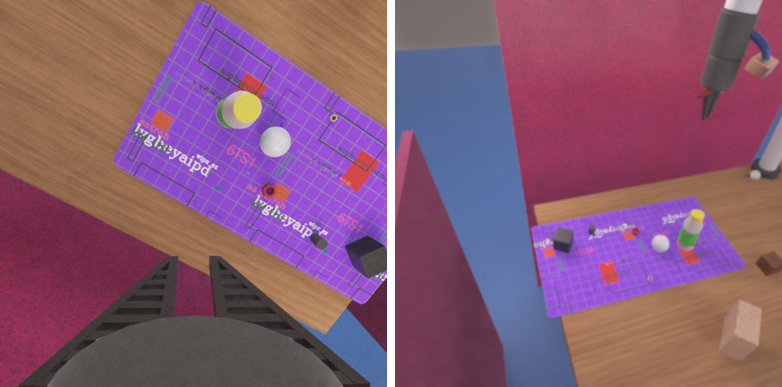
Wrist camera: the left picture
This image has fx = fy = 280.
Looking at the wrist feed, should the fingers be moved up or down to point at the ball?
up

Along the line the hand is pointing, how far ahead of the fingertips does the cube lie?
27.3 centimetres

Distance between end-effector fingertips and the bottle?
21.5 centimetres

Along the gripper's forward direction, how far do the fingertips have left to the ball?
27.2 centimetres

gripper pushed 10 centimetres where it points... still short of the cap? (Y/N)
Y

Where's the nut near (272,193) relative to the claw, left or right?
right

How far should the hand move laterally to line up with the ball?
right: 11.2 centimetres

